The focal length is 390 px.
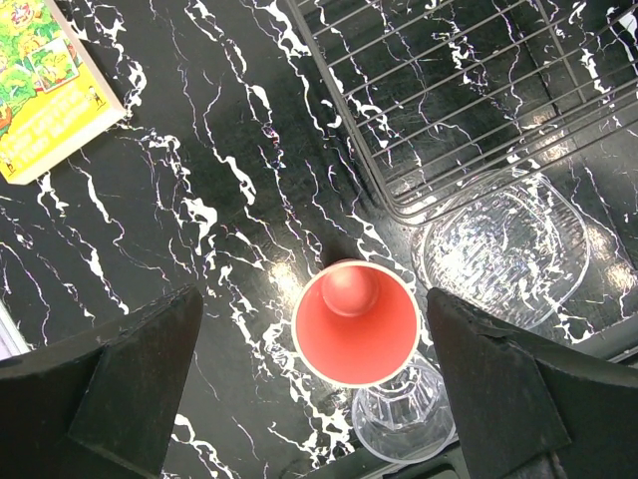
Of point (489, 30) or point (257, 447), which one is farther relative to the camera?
point (257, 447)

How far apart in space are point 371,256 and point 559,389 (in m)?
0.318

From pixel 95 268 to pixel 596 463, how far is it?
438 mm

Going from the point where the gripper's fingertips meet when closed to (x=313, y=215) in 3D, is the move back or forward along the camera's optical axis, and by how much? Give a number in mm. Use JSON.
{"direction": "forward", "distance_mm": 236}

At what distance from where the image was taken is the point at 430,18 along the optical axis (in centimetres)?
36.5

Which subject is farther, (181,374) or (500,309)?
(500,309)

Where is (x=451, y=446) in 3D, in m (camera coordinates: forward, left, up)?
(0.399, -0.135, -0.211)

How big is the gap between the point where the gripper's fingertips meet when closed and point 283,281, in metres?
0.246

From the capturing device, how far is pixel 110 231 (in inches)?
15.61

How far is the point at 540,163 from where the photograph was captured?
371 millimetres

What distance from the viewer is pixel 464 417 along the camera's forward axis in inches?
4.39

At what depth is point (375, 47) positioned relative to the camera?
370mm

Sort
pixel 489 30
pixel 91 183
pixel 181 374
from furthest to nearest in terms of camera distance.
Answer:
1. pixel 91 183
2. pixel 489 30
3. pixel 181 374

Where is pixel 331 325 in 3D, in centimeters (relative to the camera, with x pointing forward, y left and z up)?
(35.8, -1.0, -7.6)

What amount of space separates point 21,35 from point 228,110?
200 millimetres

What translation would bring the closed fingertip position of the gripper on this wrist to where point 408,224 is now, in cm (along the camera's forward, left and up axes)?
(22.9, -8.7, 3.8)

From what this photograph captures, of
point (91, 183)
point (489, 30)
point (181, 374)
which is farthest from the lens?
point (91, 183)

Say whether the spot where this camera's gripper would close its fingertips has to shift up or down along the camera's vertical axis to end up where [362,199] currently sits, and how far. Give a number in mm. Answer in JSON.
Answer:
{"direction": "up", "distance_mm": 62}

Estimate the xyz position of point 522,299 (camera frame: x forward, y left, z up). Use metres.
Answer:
(0.382, -0.200, -0.056)

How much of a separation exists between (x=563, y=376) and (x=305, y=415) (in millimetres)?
374

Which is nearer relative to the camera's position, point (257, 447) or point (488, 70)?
point (488, 70)

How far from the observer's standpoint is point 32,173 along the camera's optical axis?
38.0 cm

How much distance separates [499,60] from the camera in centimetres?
36.5

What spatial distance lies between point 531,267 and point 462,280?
6.9 cm

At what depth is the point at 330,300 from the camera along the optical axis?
0.389 m

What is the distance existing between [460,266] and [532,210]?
0.089m

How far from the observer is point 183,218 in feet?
1.285
